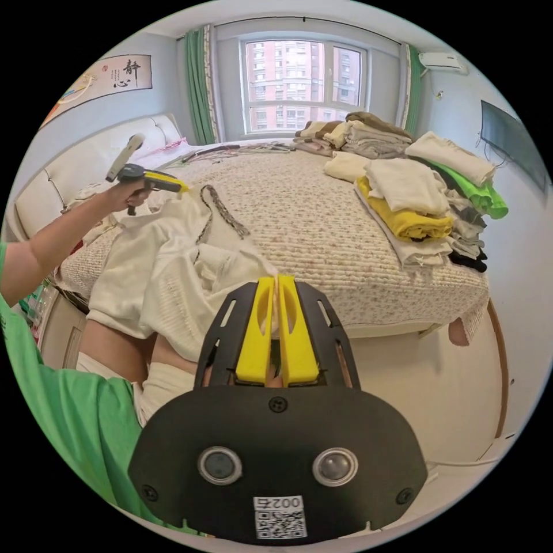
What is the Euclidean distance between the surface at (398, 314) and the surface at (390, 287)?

I'd say 128 mm.

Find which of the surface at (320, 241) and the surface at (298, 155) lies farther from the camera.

the surface at (298, 155)

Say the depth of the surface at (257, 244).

The surface at (257, 244) sits about 321 mm away.

